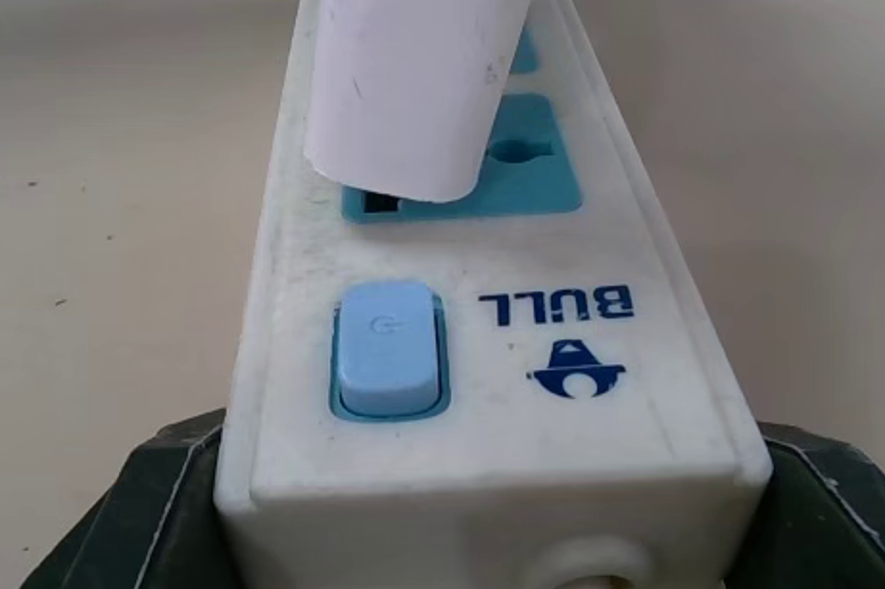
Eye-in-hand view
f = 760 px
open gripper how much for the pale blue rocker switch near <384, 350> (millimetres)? roughly 10mm
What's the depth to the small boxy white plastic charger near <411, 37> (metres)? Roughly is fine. roughly 0.08m
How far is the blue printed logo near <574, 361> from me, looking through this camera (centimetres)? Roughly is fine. roughly 8cm
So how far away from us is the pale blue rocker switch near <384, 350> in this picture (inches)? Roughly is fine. roughly 3in
